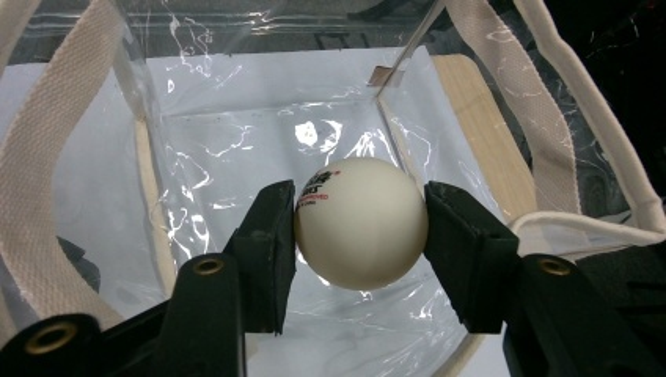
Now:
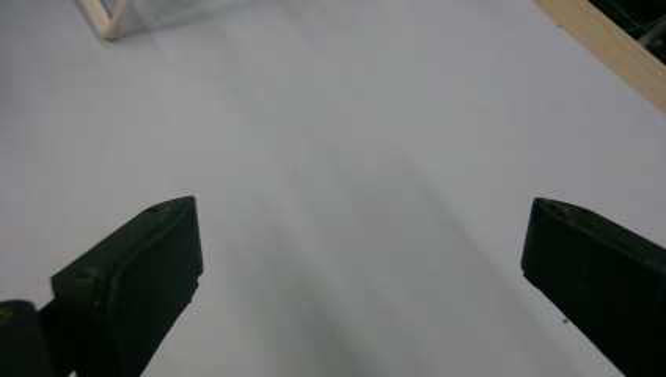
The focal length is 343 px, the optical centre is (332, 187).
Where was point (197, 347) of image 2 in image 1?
out of view
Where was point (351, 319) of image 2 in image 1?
out of view
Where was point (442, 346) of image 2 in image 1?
out of view
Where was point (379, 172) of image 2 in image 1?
out of view
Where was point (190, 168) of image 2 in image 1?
out of view
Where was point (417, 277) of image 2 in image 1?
out of view
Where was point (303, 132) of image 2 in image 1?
out of view
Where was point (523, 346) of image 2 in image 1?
out of view
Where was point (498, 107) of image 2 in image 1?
out of view
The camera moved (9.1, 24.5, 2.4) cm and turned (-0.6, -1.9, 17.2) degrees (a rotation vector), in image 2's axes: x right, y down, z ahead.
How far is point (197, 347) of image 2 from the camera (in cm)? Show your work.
Same point in image 1: out of view, so can't triangulate
Depth ~ 16.1 cm
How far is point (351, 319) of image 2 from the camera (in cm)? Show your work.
Same point in image 1: out of view, so can't triangulate
Depth ~ 17.5 cm
